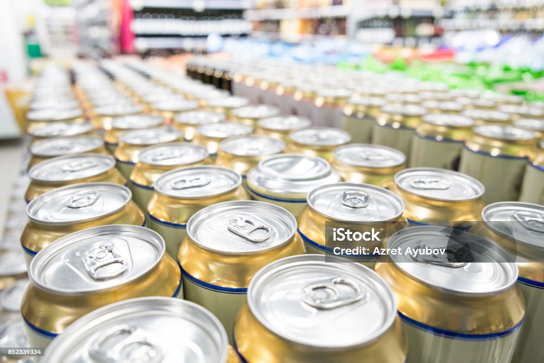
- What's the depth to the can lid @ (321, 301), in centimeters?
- Maybe 18.9 cm.
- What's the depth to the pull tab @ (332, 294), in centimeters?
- Maybe 19.4 cm.
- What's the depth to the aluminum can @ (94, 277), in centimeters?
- Maybe 20.4 cm.
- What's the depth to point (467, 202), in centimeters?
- Maybe 26.8 cm.
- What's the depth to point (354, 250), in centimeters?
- Maybe 23.8 cm.
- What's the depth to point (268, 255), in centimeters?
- Maybe 22.0 cm.
